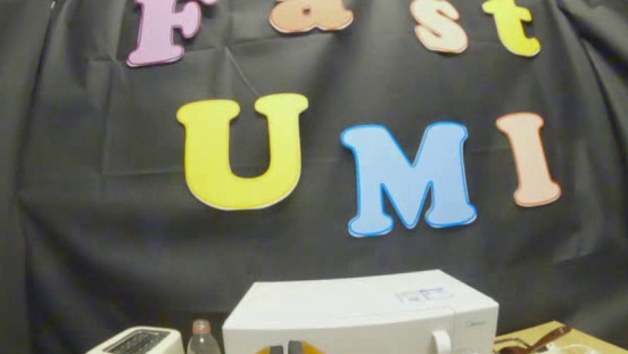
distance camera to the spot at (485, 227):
94 centimetres.
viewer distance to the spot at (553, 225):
93 centimetres.
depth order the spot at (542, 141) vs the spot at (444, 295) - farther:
The spot at (542, 141).
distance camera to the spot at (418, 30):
107 centimetres.
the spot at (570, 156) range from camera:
100 centimetres.
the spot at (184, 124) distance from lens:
93 centimetres.
